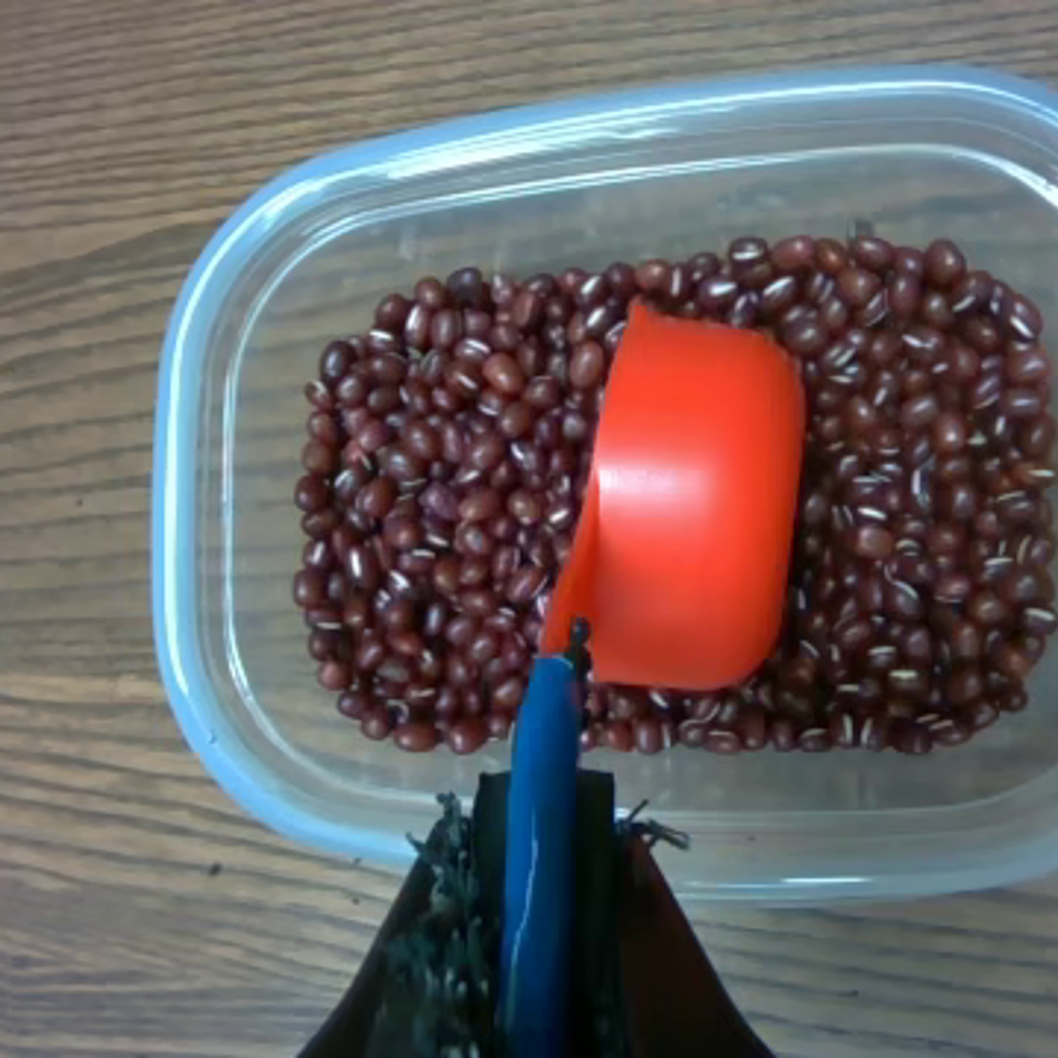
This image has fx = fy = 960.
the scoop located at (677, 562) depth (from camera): 13 centimetres.
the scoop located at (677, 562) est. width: 3 centimetres.
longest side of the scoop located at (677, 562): 6 centimetres.
